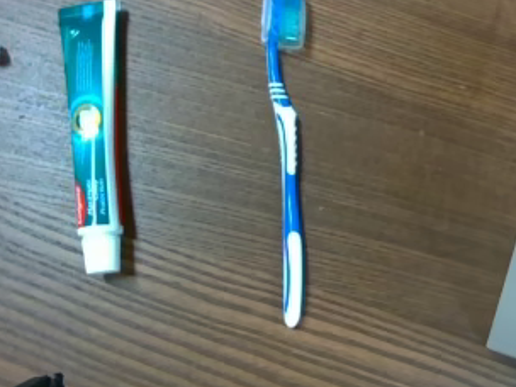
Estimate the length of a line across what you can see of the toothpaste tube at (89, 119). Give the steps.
Real size ≈ 14.2 cm
Edges: (89, 4), (91, 274)
Size in pixels = sqrt((91 - 89)^2 + (274 - 4)^2) = 270 px
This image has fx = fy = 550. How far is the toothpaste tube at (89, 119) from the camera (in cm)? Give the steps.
Distance from the camera = focal length * real size / size in pixels = 550 * 14.2 / 270 = 28.9 cm
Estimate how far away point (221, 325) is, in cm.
28.7
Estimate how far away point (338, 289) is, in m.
0.30
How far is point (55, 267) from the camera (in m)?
0.28
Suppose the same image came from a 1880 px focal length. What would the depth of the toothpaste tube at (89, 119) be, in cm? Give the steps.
Distance from the camera = focal length * real size / size in pixels = 1880 * 14.2 / 270 = 98.9 cm
